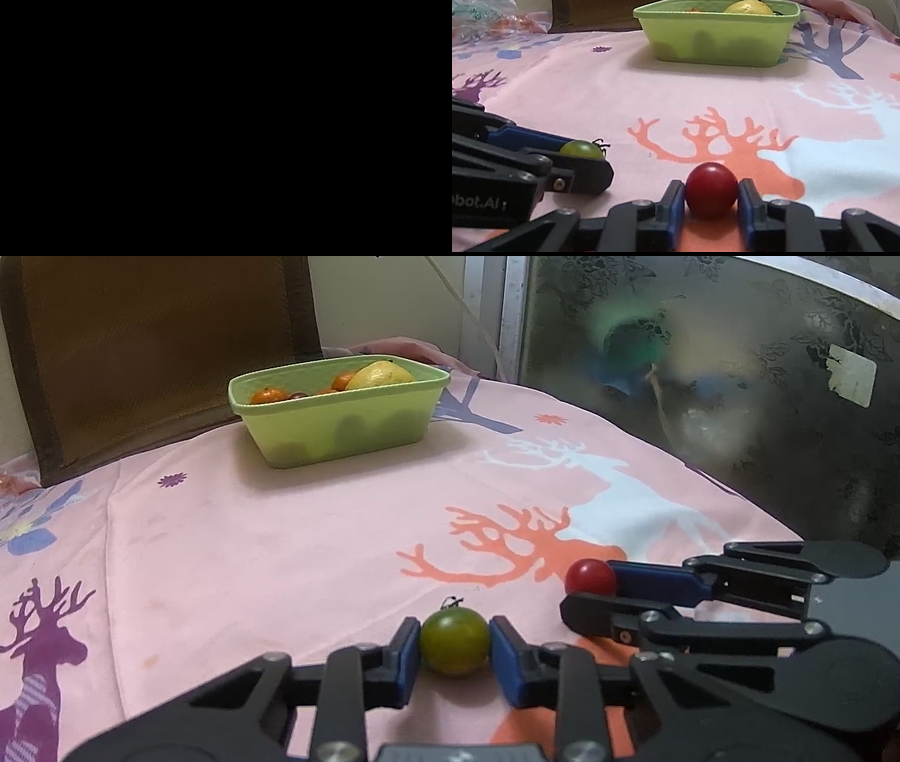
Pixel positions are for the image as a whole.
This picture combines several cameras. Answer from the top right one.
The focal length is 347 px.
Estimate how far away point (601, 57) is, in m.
0.373
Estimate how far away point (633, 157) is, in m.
0.198
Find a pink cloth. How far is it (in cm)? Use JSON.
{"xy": [625, 97], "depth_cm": 27.2}
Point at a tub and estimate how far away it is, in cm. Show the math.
Location: (718, 37)
Opposite edges: (642, 28), (790, 34)
Size in the image = √((790 − 642)² + (34 − 28)²) = 148 px
Actual size ≈ 14.8 cm
Depth = focal length × actual size / size in the image = 347 × 14.8 / 148 = 34.7 cm
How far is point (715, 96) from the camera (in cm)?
27.2
